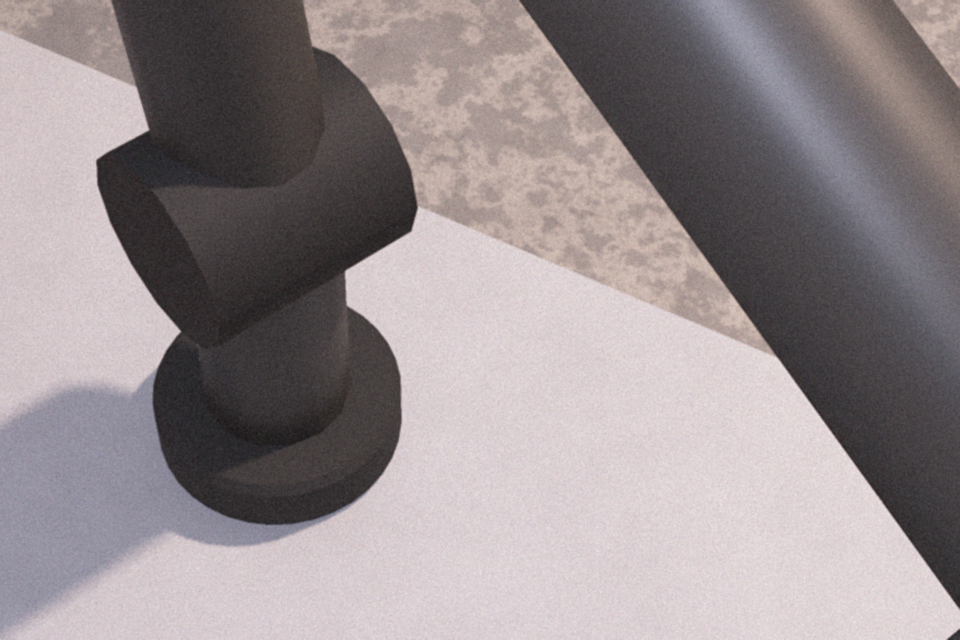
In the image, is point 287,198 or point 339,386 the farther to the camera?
point 339,386

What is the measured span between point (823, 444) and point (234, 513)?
298 mm

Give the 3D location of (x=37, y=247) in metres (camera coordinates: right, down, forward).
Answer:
(-0.239, -0.039, 0.967)

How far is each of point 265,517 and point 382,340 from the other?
107 millimetres

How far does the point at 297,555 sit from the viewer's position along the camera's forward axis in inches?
33.96

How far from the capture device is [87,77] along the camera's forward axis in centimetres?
104.1

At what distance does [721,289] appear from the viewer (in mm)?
1932

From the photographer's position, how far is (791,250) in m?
0.398

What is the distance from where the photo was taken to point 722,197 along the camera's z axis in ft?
1.333

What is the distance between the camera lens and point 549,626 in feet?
2.773

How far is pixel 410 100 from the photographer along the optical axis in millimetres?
2079

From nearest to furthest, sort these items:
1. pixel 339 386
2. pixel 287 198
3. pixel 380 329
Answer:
pixel 287 198
pixel 339 386
pixel 380 329

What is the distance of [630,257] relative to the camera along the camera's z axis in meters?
1.954

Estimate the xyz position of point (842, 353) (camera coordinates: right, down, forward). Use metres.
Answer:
(0.081, 0.007, 0.400)

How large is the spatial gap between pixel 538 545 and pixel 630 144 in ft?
1.536

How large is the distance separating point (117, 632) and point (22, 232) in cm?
25.0

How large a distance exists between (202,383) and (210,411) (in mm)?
19

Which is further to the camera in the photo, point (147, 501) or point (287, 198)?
point (147, 501)

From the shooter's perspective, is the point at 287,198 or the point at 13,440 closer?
the point at 287,198

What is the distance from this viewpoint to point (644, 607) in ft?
2.797

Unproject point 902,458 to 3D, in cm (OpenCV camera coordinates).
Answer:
(9.4, 3.1, 40.0)

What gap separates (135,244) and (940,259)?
0.448m

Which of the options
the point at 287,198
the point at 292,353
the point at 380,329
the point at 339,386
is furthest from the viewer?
the point at 380,329
